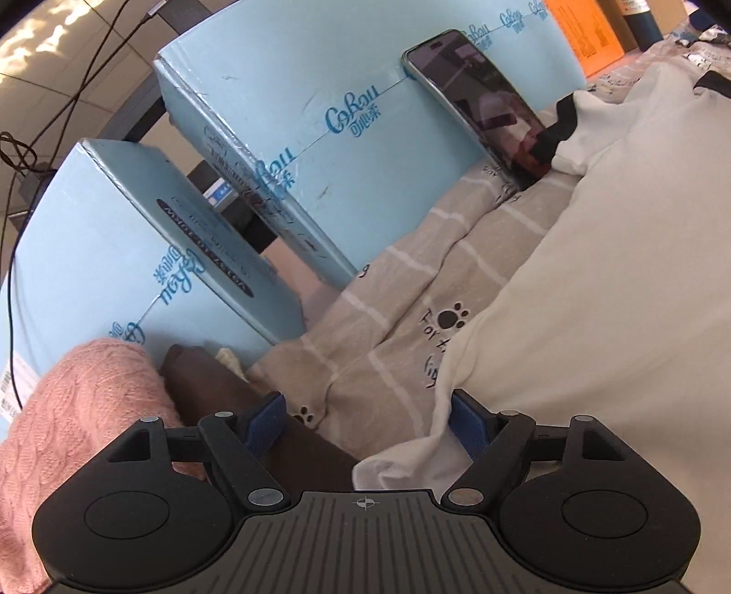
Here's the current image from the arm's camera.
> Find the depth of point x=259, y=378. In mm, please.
Approx. 247 mm.
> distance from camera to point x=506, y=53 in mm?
Approx. 263 mm.
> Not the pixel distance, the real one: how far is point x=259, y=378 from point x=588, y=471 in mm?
Approx. 229 mm.
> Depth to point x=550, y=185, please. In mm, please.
Approx. 211 mm.
